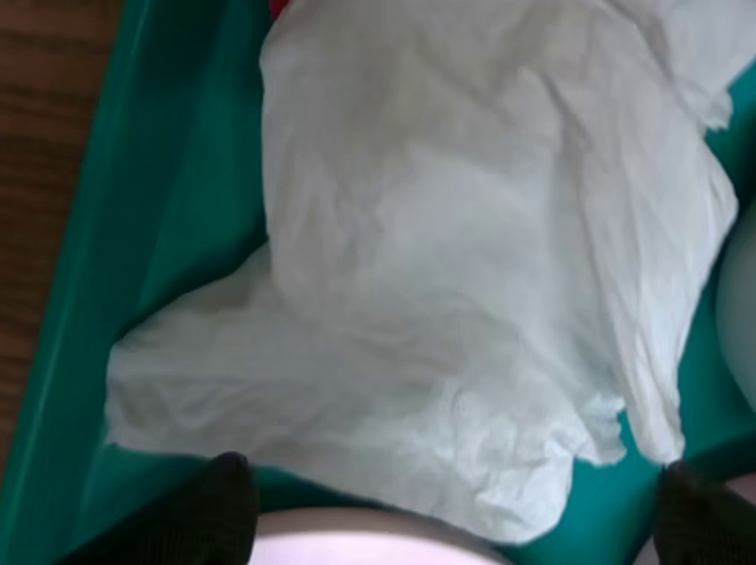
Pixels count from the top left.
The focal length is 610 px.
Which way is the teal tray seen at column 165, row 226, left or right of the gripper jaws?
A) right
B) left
B
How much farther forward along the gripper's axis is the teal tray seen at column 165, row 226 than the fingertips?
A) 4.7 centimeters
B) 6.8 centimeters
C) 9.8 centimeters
B
